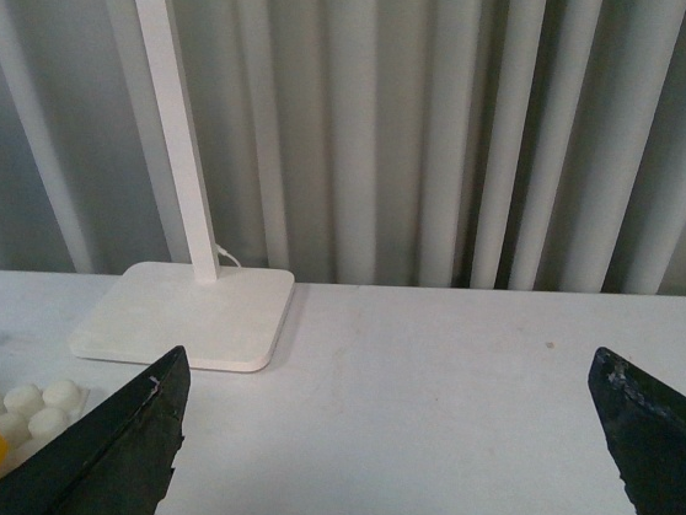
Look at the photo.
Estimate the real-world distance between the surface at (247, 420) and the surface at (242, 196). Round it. The distance is about 12 in.
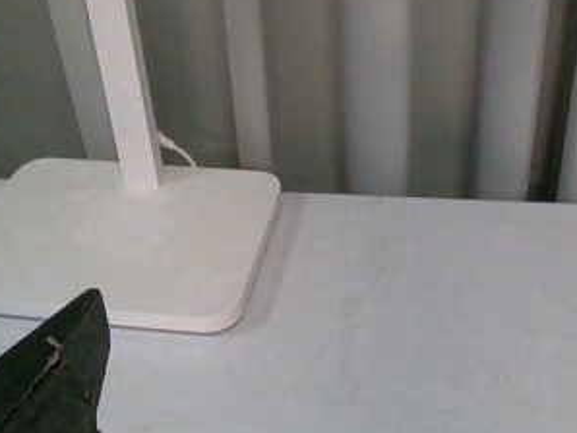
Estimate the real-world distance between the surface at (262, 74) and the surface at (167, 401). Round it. The distance is about 10 in.
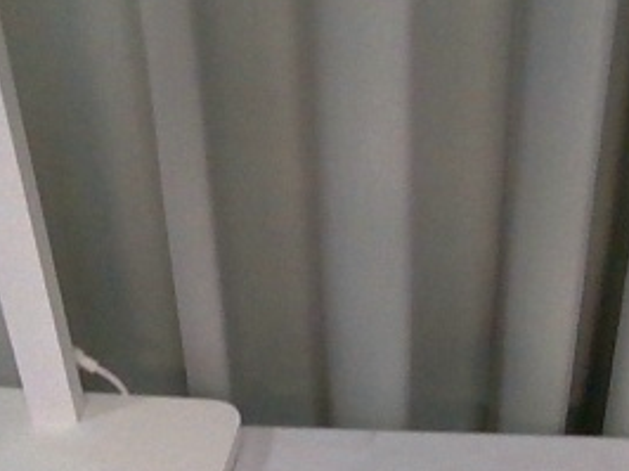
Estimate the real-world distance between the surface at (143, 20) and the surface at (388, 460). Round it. The distance is about 11 in.
